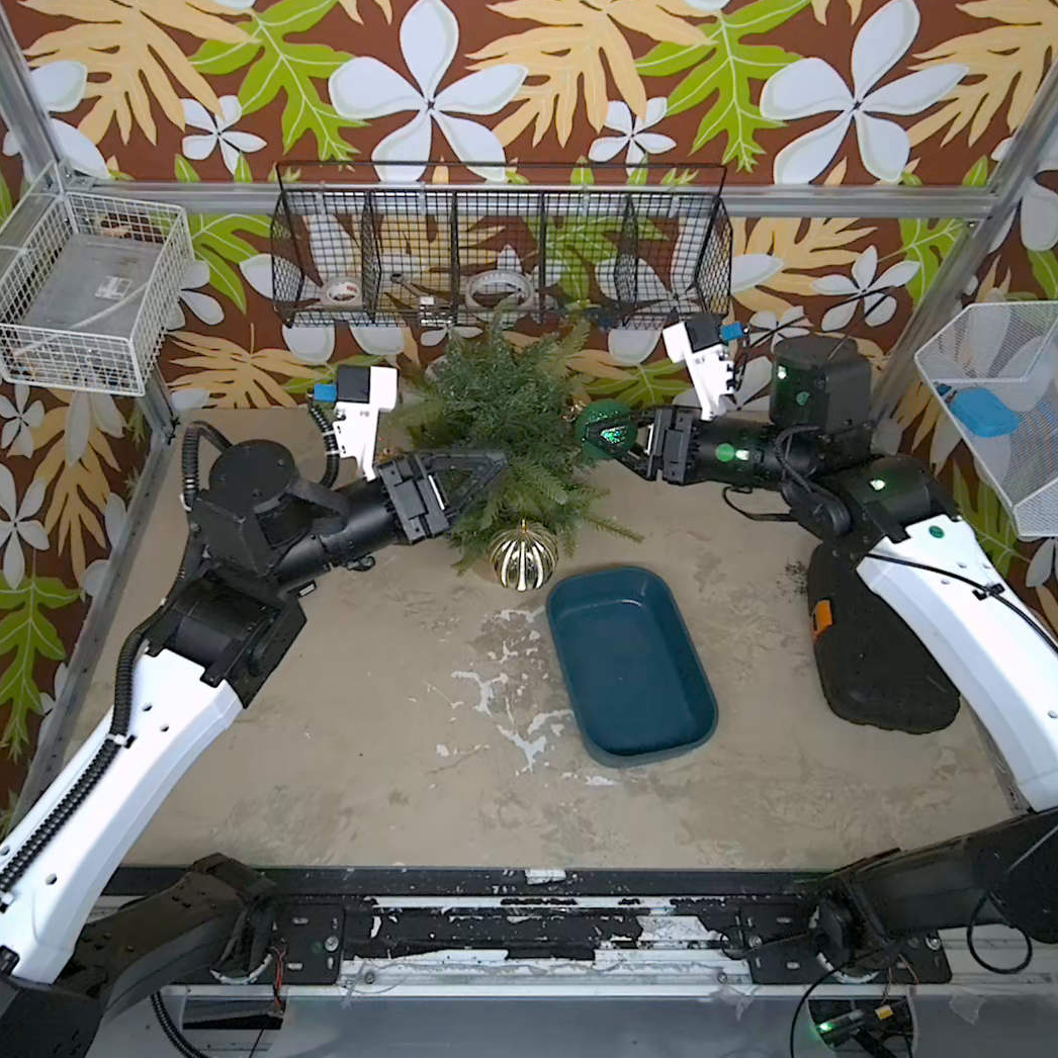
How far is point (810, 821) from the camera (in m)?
0.84
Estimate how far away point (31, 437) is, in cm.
90.5
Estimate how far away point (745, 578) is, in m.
1.04
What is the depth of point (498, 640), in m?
0.97
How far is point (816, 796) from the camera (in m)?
0.86
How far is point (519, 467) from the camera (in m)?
0.80
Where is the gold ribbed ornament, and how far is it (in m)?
(523, 558), 0.754 m
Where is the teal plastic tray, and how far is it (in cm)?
(634, 675), 94.7 cm
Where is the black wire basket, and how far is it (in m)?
(459, 243), 0.990 m
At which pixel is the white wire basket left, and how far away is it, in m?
(74, 285), 0.876 m
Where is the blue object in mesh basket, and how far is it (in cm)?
(986, 413), 87.7 cm
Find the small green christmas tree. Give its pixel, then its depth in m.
(498, 376), 0.794 m
